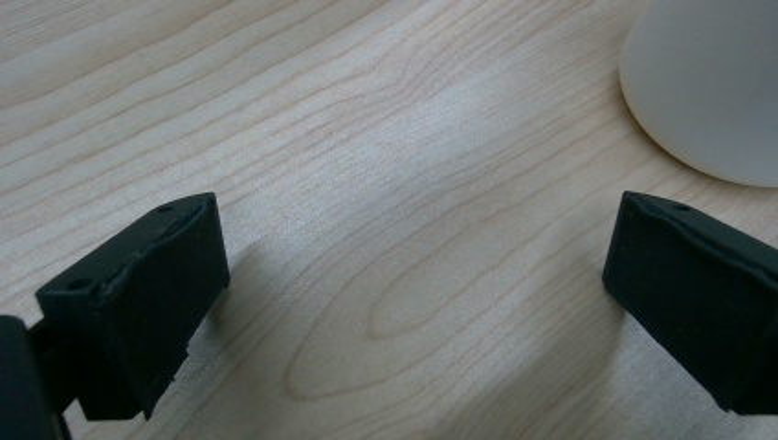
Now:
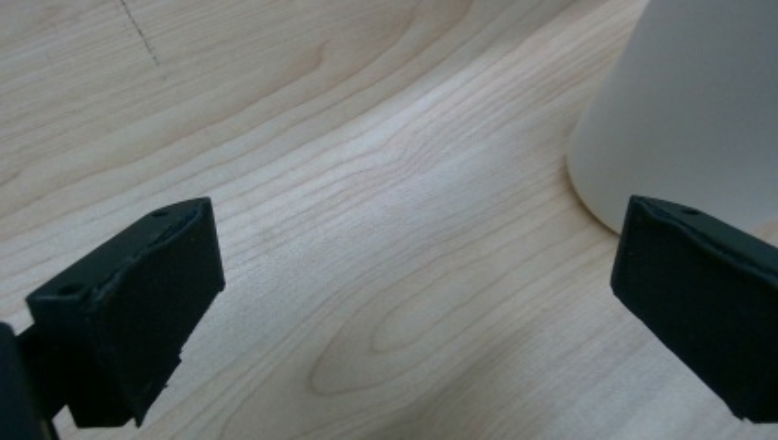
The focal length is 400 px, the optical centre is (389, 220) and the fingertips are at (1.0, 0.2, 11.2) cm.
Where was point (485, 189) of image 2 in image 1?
[512, 117]
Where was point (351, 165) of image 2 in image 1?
[334, 92]
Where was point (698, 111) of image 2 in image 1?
out of view
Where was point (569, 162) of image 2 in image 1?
[622, 79]
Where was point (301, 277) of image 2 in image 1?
[271, 240]
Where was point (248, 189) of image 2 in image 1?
[197, 127]
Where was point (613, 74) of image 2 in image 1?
out of view
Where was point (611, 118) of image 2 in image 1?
out of view
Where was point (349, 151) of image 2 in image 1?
[331, 74]
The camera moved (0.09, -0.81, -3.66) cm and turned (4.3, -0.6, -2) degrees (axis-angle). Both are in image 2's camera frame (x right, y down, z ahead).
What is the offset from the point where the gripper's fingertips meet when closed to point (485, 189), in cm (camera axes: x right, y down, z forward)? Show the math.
In image 1: (512, 117)
Lens distortion: small
Without the rotation = (512, 117) rotated by (-4.3, 0.6, 2) degrees = (518, 153)
Disparity in y = 153 - 189 = -36 px
Pixels from centre = 153 - 220 = -67 px
Depth = (focal length × move down - pixels from centre × move ahead) / disparity = (400 × (-0.81) - (-67) × (-3.66)) / (-36) = (-324 - 245.22) / (-36) = -569.22 / (-36) = 15.8 cm
Right of the camera = (x - centre x) × depth / focal length = (485 - 389) × 15.8 / 400 = 3.8 cm
Down from the camera = (y - centre y) × depth / focal length = (189 - 220) × 15.8 / 400 = -1.2 cm
Offset = (right, down, depth) - fingertips = (3.8, -1.2, 15.8) - (1.0, 0.2, 11.2) = (2.8, -1.4, 4.6) cm
Between the fingers? no
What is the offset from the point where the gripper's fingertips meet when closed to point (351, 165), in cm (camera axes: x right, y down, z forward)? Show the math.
In image 1: (334, 92)
Lens distortion: small
Without the rotation = (334, 92) rotated by (-4.3, 0.6, 2) degrees = (343, 123)
Disparity in y = 123 - 165 = -42 px
Pixels from centre = 123 - 220 = -97 px
Depth = (focal length × move down - pixels from centre × move ahead) / disparity = (400 × (-0.81) - (-97) × (-3.66)) / (-42) = (-324 - 355.02) / (-42) = -679.02 / (-42) = 16.2 cm
Right of the camera = (x - centre x) × depth / focal length = (351 - 389) × 16.2 / 400 = -1.5 cm
Down from the camera = (y - centre y) × depth / focal length = (165 - 220) × 16.2 / 400 = -2.2 cm
Offset = (right, down, depth) - fingertips = (-1.5, -2.2, 16.2) - (1.0, 0.2, 11.2) = (-2.5, -2.4, 5.0) cm
Between the fingers? no
